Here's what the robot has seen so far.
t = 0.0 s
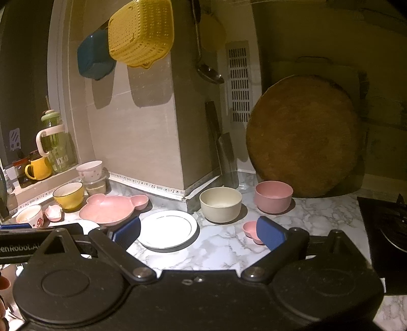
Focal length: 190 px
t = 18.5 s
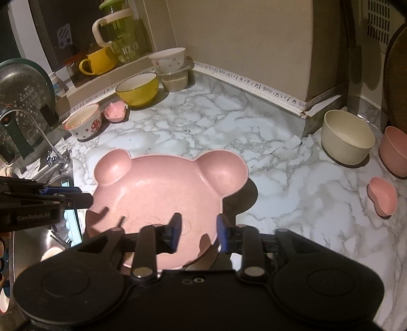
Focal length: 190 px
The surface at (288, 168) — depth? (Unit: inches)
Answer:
The depth is 11.8 inches.
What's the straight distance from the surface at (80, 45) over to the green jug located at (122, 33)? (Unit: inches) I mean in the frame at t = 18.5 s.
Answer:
It's about 5.7 inches.
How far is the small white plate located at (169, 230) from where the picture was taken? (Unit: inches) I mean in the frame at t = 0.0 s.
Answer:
The depth is 18.4 inches.
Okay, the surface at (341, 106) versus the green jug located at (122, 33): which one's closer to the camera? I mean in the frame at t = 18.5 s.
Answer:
The surface at (341, 106) is nearer.
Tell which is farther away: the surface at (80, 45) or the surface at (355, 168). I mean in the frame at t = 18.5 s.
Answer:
The surface at (80, 45) is further.
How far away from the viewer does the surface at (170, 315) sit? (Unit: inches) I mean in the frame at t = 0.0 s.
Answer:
Maybe 1.5 inches.
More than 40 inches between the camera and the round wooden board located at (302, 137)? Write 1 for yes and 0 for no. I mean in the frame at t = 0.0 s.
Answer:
0
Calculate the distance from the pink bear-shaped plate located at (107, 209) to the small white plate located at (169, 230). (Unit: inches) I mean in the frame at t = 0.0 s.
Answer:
Around 10.4 inches, point to point.
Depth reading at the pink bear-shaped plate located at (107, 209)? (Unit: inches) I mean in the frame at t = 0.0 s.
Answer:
I'd say 22.9 inches.
